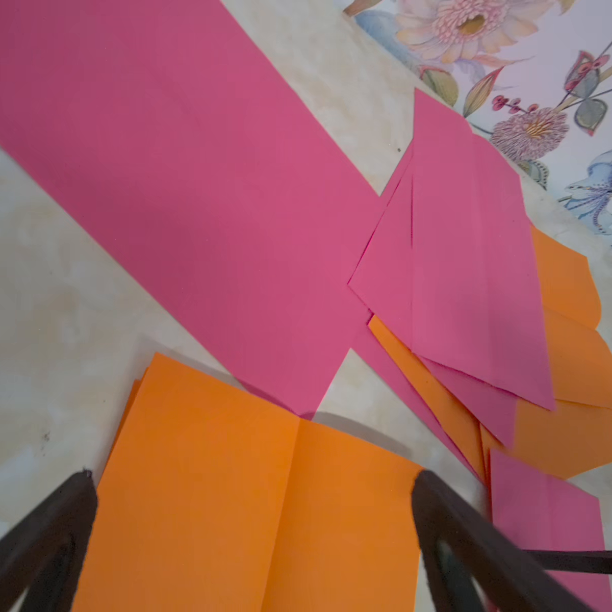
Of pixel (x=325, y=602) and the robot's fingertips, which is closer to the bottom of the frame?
pixel (x=325, y=602)
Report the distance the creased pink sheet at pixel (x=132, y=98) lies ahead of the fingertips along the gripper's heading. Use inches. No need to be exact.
approximately 7 in
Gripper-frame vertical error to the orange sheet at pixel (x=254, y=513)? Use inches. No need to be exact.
down 4 in
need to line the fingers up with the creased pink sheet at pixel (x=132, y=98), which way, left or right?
left
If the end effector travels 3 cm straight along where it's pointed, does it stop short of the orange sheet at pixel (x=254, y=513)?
yes
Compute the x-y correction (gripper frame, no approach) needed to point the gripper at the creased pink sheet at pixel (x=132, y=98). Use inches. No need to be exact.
left 3 in, up 4 in
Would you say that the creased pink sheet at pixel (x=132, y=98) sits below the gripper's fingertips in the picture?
no
